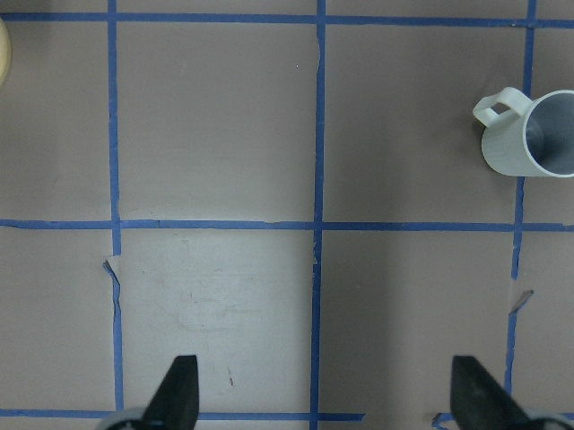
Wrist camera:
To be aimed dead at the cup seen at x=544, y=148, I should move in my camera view up.
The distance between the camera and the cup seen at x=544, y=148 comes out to 47.9 cm.
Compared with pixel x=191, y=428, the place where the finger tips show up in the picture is higher.
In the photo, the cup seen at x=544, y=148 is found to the right of the gripper.
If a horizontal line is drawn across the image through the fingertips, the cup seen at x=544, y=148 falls above it.
